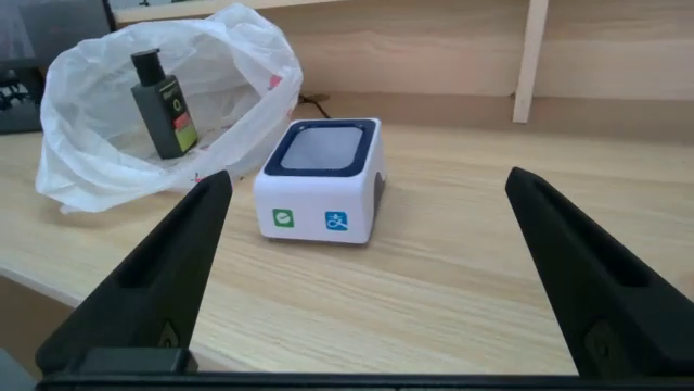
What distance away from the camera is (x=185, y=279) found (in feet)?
0.287

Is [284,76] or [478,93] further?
[478,93]

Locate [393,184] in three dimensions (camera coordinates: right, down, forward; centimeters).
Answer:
(5.3, -1.4, 38.2)

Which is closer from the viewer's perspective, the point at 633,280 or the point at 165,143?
the point at 633,280

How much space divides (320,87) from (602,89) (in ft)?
1.497

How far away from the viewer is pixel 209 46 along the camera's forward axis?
0.520m

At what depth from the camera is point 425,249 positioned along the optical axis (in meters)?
0.295

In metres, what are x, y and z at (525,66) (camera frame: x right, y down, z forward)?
(0.222, -0.160, 0.429)

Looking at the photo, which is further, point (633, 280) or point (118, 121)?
point (118, 121)

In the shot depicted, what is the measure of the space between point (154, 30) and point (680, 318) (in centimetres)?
61.3

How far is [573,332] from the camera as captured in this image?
0.288 ft

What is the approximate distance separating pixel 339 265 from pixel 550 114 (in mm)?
378

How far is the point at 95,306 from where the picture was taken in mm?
71

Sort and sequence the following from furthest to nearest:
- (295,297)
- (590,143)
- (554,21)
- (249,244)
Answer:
(554,21) > (590,143) > (249,244) > (295,297)

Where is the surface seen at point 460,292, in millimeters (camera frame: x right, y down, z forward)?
(84, 69, 255)

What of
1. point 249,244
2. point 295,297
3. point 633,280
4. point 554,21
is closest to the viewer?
point 633,280

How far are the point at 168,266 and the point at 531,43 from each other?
46.5cm

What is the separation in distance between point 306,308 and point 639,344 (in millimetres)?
220

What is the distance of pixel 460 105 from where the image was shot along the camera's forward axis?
53.9cm

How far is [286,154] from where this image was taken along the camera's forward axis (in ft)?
1.059

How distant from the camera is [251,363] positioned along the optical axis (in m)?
0.233

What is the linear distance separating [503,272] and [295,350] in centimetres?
16.2

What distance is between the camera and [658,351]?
6.2 centimetres
